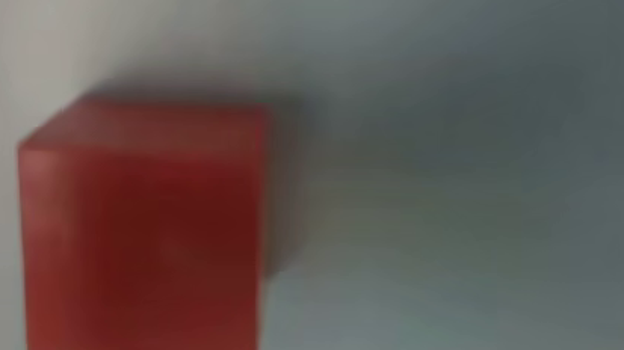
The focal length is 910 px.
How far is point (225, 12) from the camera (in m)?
0.160
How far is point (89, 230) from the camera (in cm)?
14.4
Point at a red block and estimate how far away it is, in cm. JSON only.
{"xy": [144, 193], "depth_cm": 14.2}
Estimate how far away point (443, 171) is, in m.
0.171
